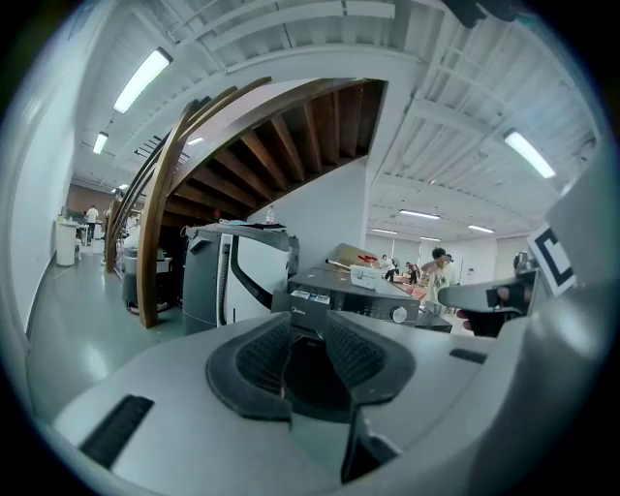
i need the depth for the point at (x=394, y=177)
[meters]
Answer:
roughly 2.45 meters
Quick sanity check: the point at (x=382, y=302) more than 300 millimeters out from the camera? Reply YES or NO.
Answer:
YES
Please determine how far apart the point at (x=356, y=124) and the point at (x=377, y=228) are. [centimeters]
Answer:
roughly 398 centimeters
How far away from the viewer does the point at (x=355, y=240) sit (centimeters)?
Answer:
roughly 201 centimeters
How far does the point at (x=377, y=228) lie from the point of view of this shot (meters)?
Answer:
roughly 4.72 meters
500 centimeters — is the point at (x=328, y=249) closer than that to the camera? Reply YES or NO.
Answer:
YES
